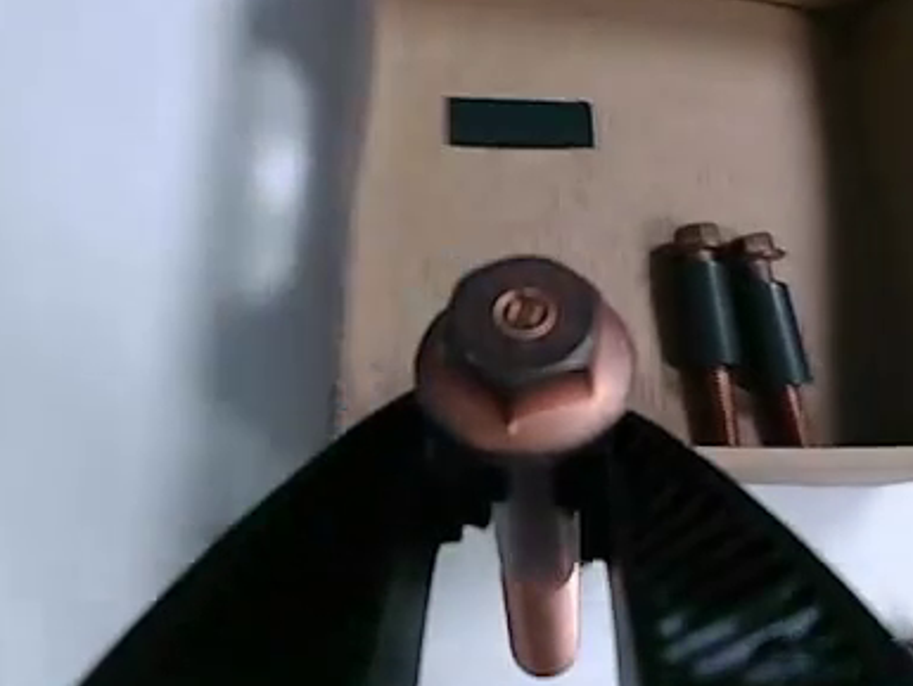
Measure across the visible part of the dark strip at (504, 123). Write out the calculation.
Physical size: about 5.0 cm
Opposite edges: (447, 123), (594, 123)
Apparent size = 594 - 447 = 147 px
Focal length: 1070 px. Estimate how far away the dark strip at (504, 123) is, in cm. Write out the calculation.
Depth = focal length * physical size / apparent size = 1070 * 5.0 / 147 = 36.4 cm
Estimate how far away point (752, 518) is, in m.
0.110
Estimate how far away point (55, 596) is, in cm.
28.1
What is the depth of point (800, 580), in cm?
10.0
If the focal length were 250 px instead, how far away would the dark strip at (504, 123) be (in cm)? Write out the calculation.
Depth = focal length * physical size / apparent size = 250 * 5.0 / 147 = 8.5 cm
